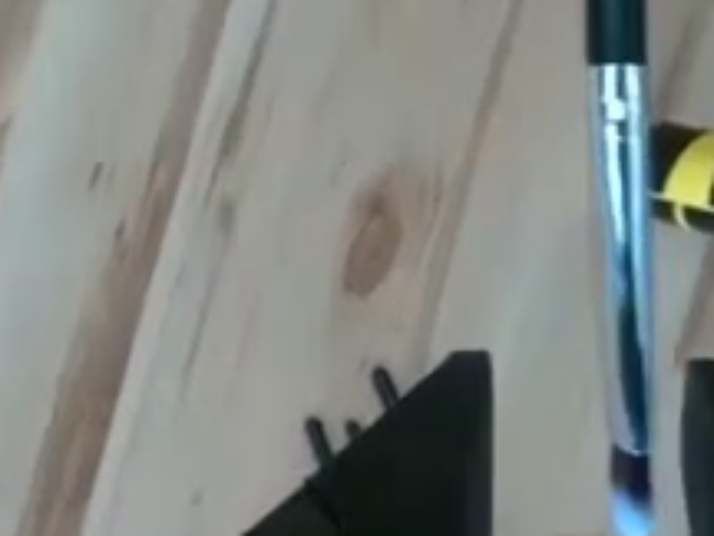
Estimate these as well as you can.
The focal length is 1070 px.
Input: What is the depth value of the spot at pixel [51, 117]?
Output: 261 mm
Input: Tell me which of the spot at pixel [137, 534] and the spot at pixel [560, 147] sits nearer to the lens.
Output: the spot at pixel [137, 534]
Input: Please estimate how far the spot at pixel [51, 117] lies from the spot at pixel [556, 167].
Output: 166 mm
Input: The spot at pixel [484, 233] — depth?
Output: 343 mm
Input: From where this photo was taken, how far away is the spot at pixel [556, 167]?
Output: 353 mm
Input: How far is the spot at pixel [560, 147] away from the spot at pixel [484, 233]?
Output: 41 mm
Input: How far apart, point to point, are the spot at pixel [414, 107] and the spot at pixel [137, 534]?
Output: 142 mm
